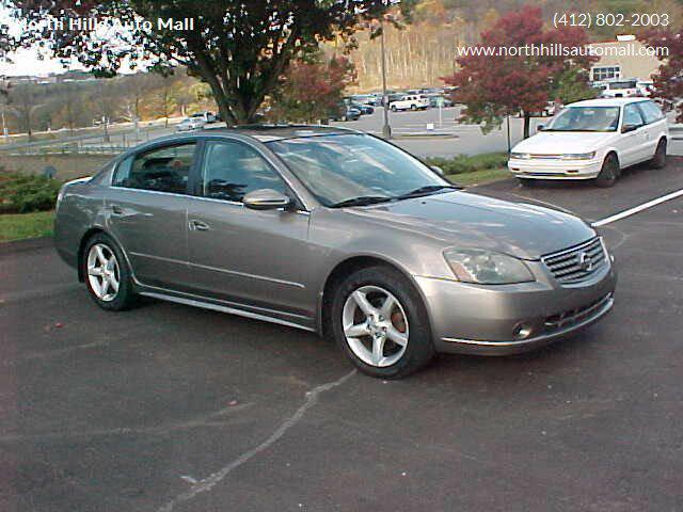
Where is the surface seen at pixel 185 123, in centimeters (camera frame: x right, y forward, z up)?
(-960, 5138, 816)

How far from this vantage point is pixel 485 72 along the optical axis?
869 inches

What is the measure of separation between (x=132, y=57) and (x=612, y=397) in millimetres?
12809

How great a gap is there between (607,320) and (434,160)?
14744 millimetres

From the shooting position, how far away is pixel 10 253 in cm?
1026

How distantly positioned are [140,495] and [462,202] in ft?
10.1

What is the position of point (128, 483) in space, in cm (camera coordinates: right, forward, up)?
(-99, 390, -106)

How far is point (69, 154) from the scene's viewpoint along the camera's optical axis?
35.0 meters

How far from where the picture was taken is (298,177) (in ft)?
19.3

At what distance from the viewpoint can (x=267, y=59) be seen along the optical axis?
1558 centimetres

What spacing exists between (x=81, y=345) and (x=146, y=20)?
28.1 ft

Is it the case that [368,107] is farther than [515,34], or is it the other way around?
[368,107]

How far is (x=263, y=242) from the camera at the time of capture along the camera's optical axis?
19.1 ft

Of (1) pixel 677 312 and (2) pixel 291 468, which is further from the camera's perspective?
(1) pixel 677 312

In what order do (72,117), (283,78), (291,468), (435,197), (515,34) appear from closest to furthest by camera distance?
(291,468) < (435,197) < (283,78) < (515,34) < (72,117)

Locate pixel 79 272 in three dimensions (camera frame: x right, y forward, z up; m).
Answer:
(-2.32, 7.40, -0.15)

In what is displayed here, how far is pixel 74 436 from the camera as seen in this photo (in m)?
4.49

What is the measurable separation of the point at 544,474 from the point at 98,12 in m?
12.2

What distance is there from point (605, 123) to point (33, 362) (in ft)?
42.2

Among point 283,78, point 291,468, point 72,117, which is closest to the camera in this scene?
point 291,468

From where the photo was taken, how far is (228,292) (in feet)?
20.0

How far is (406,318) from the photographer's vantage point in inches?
200
